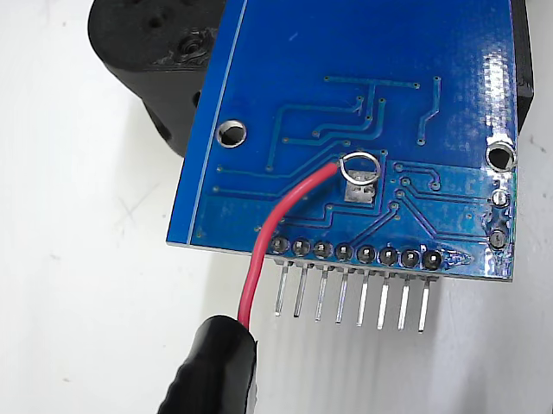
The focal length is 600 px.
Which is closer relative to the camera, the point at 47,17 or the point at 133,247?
the point at 133,247

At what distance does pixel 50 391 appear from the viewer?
0.220m

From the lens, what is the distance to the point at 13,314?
236mm

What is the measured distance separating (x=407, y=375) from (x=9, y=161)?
0.210m

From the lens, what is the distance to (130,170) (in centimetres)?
24.6

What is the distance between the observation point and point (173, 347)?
8.52 inches

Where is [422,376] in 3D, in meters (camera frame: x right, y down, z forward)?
(0.045, 0.058, 0.195)

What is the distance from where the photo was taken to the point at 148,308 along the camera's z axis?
0.734 ft

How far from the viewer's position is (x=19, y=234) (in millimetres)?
249

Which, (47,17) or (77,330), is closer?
(77,330)

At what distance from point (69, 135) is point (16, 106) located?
0.047 meters

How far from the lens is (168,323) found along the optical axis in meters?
0.220

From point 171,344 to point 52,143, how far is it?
116mm

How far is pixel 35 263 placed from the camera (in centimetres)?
24.2

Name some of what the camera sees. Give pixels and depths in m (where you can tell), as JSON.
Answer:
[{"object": "blue circuit board", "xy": [371, 96]}, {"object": "ring terminal", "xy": [360, 166]}, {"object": "sleeve", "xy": [212, 366]}, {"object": "red wire", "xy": [272, 228]}, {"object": "white table", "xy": [79, 260], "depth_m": 0.237}]

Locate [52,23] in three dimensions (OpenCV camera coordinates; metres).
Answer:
(-0.135, -0.104, 0.292)

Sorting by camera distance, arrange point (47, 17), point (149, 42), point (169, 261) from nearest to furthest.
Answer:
point (149, 42) → point (169, 261) → point (47, 17)

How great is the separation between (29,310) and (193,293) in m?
0.080
